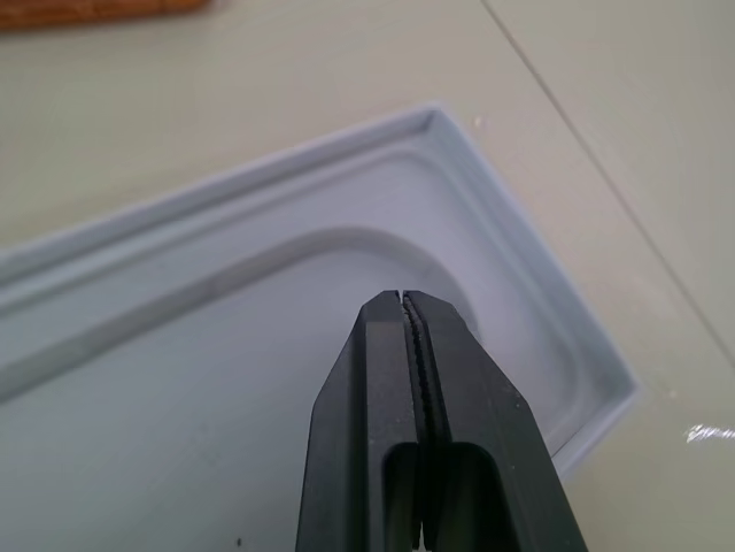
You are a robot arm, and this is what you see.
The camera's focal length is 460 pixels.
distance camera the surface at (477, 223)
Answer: The depth is 14.3 cm.
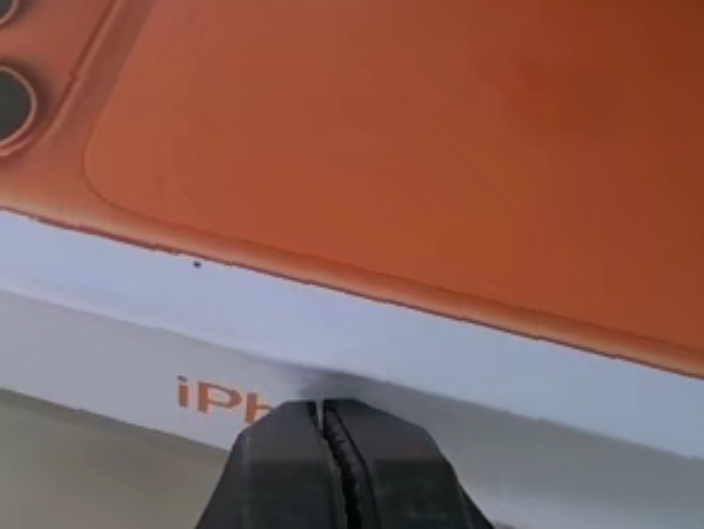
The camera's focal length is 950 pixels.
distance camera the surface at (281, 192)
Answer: The depth is 10.5 cm.
